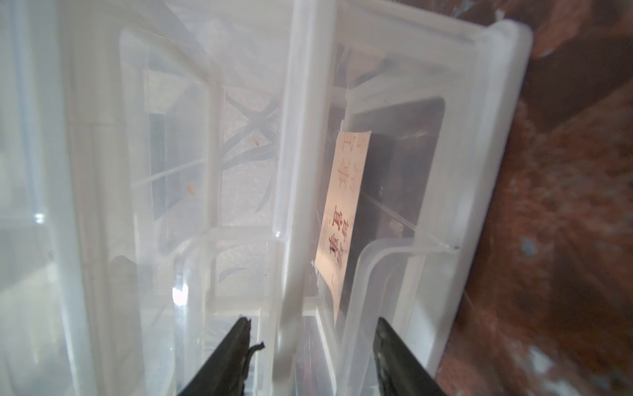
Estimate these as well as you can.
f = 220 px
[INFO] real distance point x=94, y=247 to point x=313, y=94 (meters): 0.086
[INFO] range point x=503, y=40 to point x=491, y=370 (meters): 0.106
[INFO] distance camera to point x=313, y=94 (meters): 0.067
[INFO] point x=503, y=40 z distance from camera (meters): 0.076
